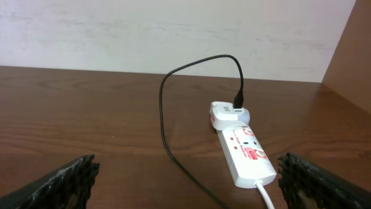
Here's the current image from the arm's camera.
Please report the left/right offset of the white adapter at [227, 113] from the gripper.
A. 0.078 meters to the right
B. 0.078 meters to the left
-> A
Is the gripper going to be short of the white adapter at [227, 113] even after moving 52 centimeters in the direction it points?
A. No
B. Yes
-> A
